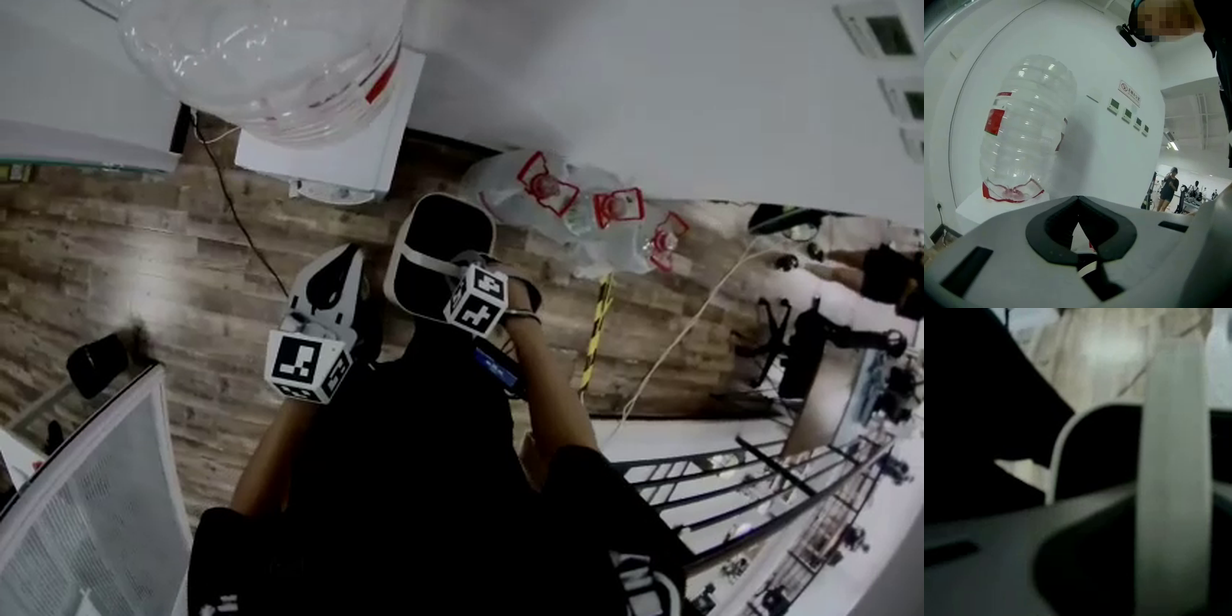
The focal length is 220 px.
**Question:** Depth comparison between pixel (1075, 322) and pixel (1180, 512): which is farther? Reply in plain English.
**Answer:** I'd go with pixel (1075, 322).

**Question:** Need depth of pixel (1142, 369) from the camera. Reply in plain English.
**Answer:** About 98.0 centimeters from the camera.

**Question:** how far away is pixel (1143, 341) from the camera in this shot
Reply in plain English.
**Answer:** Around 100.5 centimeters.

